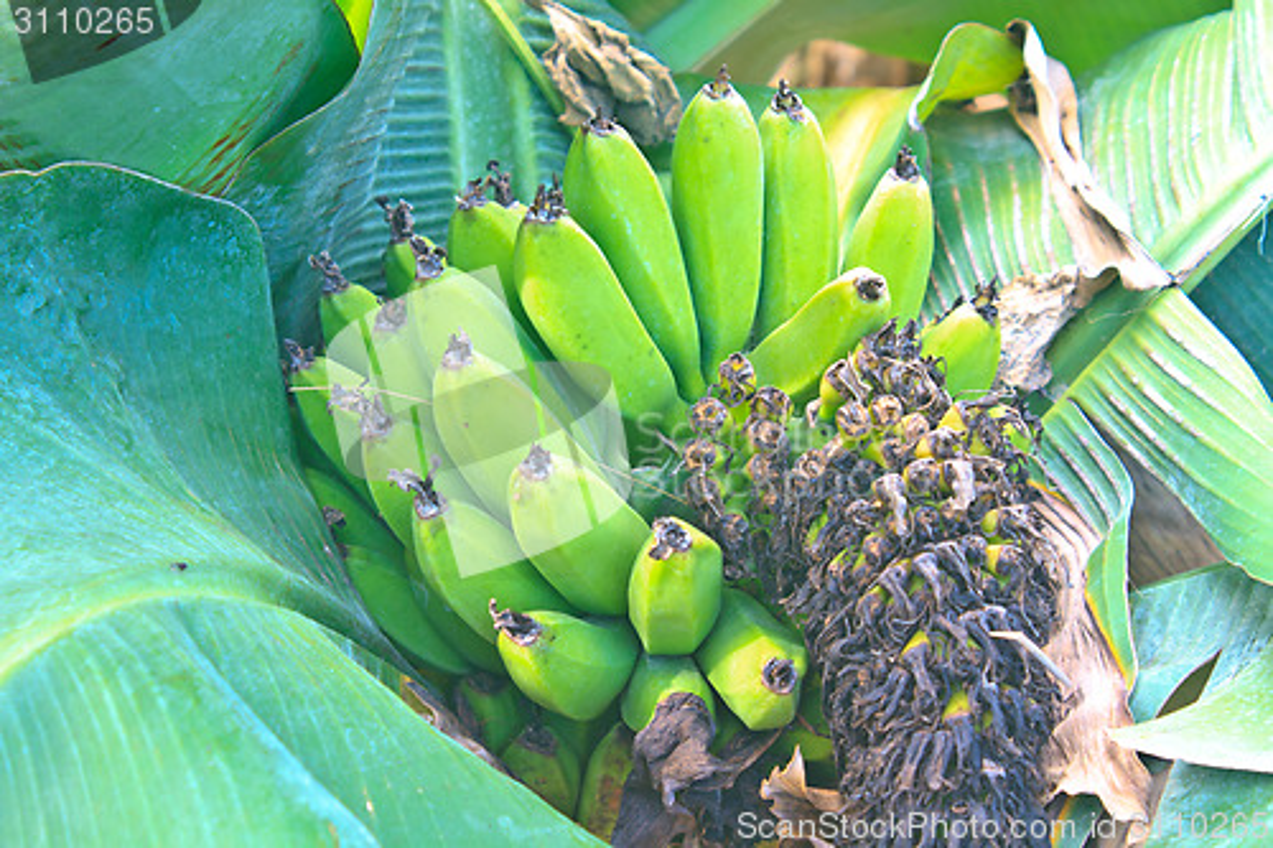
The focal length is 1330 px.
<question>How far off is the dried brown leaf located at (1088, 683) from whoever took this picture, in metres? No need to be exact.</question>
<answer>I'd estimate 0.48 metres.</answer>
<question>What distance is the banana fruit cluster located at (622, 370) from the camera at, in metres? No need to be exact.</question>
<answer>About 0.50 metres from the camera.</answer>
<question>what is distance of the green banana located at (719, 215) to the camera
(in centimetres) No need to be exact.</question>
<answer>That's 52 centimetres.</answer>
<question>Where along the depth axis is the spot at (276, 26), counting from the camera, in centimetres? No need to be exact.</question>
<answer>It's roughly 48 centimetres from the lens.</answer>
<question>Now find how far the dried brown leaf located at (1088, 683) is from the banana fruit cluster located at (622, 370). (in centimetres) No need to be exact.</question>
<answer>Close to 21 centimetres.</answer>
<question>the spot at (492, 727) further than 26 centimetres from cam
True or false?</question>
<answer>true</answer>
